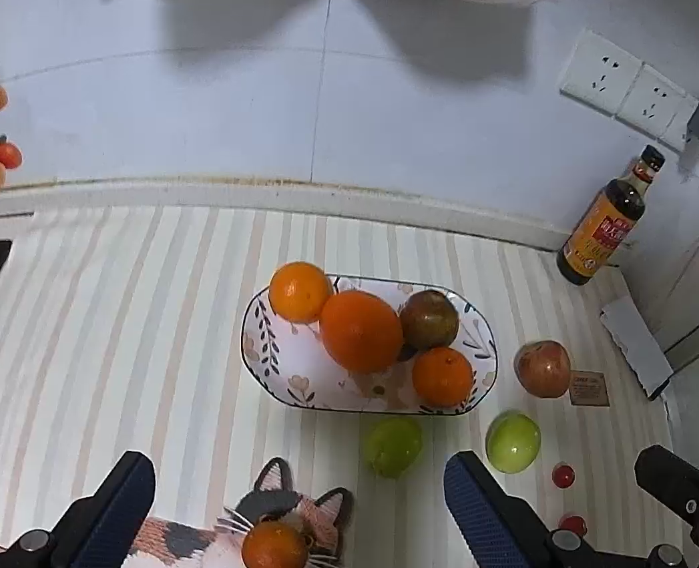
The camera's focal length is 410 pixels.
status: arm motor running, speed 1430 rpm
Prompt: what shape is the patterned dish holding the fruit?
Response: it's a long oval with rounded ends.

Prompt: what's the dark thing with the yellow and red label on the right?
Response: it's a glass bottle with a black cap, probably some kind of sauce.

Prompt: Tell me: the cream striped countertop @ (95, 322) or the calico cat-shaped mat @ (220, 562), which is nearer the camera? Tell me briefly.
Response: The calico cat-shaped mat is closer.

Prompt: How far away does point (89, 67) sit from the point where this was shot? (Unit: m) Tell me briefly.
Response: I'd estimate 0.340m.

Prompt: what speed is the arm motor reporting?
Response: 1430 rpm

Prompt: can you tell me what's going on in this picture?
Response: a robot's gripper is over a striped surface with a dish of fruit, some loose fruit, a bottle and a cat design near the bottom.

